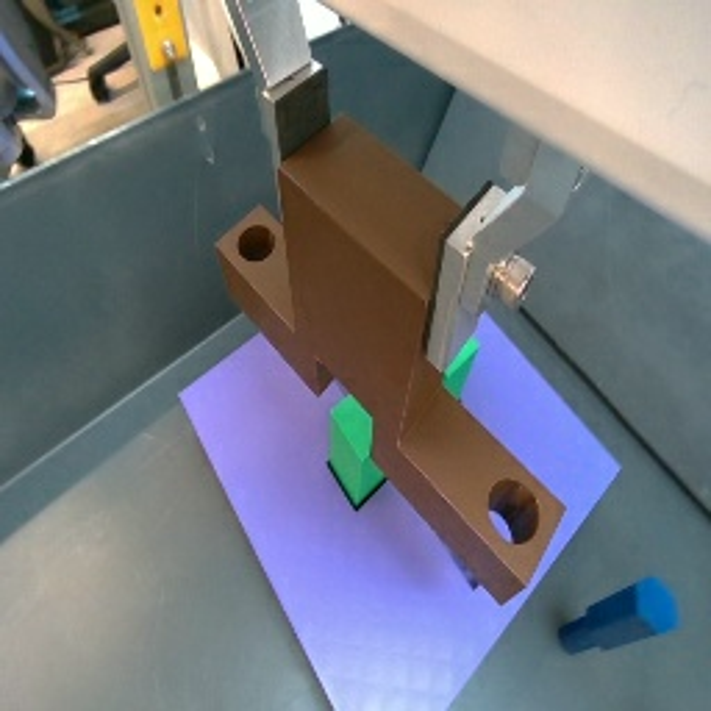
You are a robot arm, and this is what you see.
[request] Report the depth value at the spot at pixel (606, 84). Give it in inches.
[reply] approx. 2.4 in
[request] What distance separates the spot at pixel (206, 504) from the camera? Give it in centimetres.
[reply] approx. 33.7 cm
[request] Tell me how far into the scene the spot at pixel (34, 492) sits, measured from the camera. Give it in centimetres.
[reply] approx. 33.3 cm
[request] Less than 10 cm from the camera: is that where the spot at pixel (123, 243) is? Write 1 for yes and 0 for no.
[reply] 0
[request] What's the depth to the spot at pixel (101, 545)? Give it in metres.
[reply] approx. 0.320 m
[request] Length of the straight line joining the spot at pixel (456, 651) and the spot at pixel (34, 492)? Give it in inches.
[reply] approx. 12.6 in
